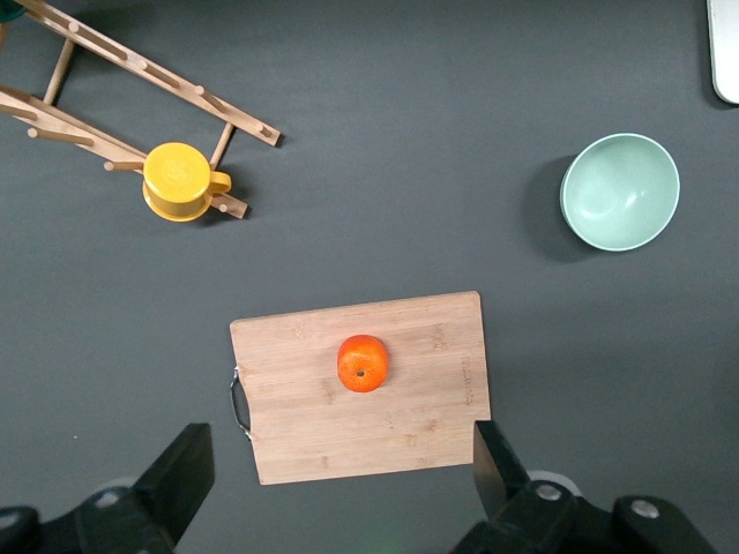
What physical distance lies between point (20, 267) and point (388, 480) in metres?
0.58

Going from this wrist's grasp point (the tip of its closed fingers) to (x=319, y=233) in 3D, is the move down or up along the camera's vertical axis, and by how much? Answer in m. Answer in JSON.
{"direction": "up", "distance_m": 0.125}

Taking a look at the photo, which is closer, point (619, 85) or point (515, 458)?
point (515, 458)

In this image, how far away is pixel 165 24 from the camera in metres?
0.55

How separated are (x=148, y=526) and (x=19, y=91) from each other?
648 mm

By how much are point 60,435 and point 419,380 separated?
51.7 centimetres

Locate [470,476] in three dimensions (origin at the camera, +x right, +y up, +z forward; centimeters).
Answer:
(13.7, -27.4, 62.8)

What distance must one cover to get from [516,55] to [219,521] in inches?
29.53

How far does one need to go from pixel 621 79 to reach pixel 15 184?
78.4 centimetres

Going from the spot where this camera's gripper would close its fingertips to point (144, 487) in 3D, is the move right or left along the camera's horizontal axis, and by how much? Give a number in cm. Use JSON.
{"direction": "left", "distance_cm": 4.9}

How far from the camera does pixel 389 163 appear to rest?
1.859 feet

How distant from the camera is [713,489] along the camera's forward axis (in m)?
0.62

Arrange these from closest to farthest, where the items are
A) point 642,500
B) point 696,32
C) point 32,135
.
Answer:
1. point 642,500
2. point 32,135
3. point 696,32

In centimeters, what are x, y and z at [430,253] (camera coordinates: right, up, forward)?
(7.4, 3.7, 58.3)

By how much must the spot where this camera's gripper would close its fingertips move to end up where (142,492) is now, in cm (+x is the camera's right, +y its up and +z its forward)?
(-4.8, 0.9, -5.1)

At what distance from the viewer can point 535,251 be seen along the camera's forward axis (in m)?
0.58

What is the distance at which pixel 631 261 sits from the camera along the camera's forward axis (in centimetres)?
57.9

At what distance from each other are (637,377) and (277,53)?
63.3 centimetres

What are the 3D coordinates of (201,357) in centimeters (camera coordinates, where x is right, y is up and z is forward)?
(-23.5, -10.3, 61.1)

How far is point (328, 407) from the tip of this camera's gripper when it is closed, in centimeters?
46.0

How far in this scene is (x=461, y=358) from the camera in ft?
1.94

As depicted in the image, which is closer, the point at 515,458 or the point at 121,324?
the point at 515,458

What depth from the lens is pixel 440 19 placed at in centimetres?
54.0

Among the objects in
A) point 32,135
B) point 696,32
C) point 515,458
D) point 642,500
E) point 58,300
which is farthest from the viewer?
point 58,300

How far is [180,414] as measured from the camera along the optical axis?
0.62 meters

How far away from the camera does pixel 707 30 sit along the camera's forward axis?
536 mm
